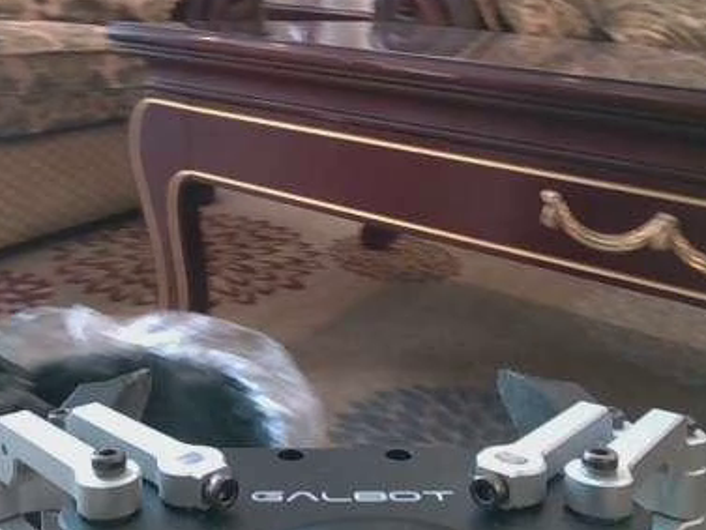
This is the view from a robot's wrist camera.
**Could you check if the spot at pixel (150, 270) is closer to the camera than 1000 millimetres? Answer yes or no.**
no

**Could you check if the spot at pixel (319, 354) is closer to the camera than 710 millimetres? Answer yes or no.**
no

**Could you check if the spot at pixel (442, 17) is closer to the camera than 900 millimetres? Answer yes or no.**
no

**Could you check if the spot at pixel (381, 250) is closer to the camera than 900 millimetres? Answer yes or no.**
no

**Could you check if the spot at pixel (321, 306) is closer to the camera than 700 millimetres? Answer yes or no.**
no

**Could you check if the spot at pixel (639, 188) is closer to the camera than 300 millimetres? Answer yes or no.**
no

